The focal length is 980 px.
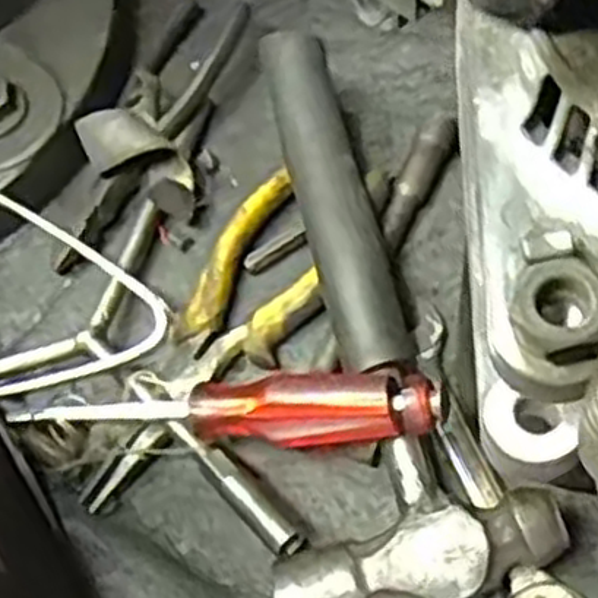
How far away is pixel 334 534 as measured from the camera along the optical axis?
383 mm

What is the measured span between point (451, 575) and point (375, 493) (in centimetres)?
6.1

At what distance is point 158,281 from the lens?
448 millimetres

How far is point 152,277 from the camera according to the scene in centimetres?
44.7

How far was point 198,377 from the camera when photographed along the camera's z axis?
1.331ft

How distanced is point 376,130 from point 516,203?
0.869 feet

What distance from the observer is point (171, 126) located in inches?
18.12

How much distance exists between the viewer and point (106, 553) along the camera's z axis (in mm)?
387

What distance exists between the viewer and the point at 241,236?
43.1cm

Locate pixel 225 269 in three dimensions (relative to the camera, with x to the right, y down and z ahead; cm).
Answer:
(-3.0, -1.2, 42.2)

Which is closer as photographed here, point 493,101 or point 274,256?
point 493,101

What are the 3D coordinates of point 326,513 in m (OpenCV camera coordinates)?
(0.011, 0.087, 0.388)

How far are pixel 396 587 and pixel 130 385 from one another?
0.445 feet

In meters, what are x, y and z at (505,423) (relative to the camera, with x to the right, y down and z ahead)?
(0.052, 0.032, 0.243)

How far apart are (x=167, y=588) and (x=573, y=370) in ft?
0.780

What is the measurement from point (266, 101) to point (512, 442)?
0.286m

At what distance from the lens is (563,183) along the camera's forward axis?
8.29 inches

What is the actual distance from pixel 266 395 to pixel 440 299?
0.101 meters

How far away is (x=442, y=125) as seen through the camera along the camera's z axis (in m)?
0.441
